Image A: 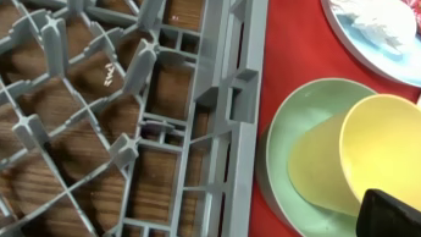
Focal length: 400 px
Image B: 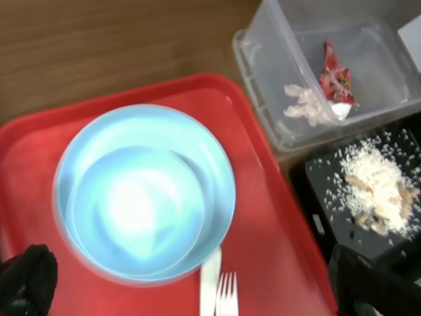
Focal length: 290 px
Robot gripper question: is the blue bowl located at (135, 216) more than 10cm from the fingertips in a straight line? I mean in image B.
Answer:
Yes
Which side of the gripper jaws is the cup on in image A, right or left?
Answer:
Right
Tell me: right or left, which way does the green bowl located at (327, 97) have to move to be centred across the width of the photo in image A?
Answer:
Left
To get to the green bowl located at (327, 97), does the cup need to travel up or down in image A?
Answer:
Up
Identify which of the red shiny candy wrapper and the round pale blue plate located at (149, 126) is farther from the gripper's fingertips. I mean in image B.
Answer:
The red shiny candy wrapper
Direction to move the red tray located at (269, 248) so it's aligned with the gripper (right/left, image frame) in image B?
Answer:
Left
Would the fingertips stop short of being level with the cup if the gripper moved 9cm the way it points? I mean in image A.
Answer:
Yes
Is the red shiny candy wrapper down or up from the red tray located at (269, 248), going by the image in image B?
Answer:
Up
